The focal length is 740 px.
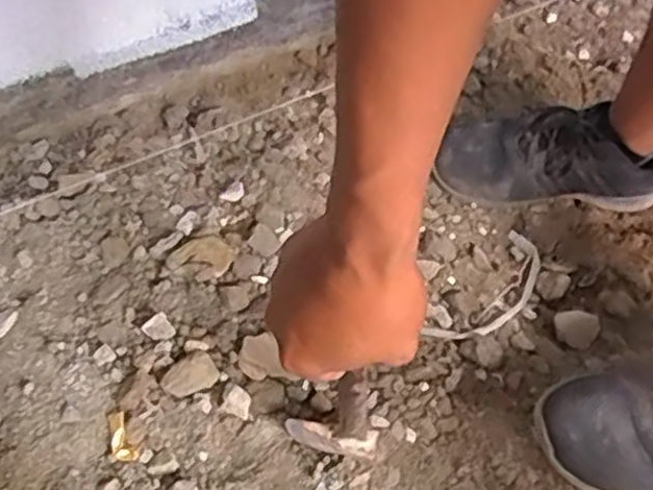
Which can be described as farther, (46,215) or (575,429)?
(46,215)

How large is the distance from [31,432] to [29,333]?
99 mm

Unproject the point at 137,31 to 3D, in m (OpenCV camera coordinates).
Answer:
(-0.199, -0.225, 0.778)

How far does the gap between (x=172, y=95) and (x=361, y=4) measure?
1.916ft

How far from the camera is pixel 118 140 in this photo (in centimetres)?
80.8

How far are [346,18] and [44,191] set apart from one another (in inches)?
20.49

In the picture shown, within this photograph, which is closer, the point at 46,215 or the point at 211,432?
the point at 211,432

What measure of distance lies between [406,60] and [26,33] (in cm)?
52.3

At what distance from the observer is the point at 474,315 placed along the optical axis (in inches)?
28.79

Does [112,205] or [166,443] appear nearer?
[166,443]

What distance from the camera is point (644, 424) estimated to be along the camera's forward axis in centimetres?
59.7

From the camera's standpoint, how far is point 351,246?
13.99 inches

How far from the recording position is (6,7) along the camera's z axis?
673 mm

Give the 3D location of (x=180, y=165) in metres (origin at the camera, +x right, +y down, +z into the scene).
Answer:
(-0.158, -0.086, 0.799)

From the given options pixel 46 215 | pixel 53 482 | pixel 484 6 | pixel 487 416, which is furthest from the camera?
pixel 46 215

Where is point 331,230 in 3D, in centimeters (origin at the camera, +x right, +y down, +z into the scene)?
(0.3, -0.7, 37.2)

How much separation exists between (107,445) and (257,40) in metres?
0.503

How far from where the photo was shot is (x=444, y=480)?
629 millimetres

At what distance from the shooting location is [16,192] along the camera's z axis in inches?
29.56

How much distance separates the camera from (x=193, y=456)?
0.617 metres

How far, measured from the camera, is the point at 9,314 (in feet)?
2.182

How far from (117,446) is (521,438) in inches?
13.51

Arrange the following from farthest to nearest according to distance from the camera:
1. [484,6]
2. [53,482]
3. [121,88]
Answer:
[121,88], [53,482], [484,6]
